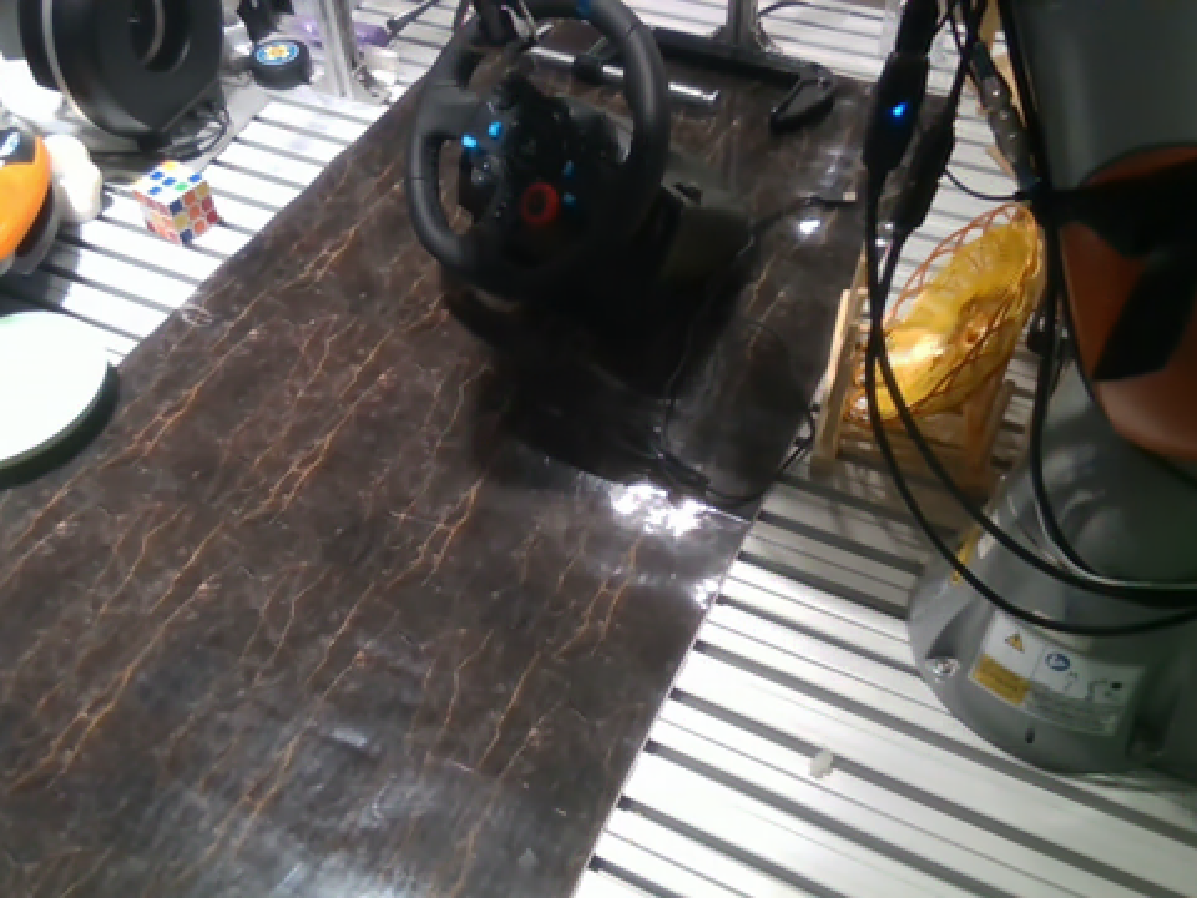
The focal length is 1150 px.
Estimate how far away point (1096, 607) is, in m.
0.658
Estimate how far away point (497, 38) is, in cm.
85.9
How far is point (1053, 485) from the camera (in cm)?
67.5
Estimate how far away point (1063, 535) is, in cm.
66.5
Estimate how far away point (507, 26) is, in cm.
85.8
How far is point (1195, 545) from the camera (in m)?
0.640
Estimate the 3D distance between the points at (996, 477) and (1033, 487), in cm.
3.7
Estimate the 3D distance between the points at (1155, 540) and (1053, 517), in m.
0.054
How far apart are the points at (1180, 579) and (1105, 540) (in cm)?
4.4
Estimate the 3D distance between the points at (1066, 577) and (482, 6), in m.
0.568
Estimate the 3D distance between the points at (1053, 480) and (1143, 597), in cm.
8.1
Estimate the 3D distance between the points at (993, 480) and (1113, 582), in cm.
10.0
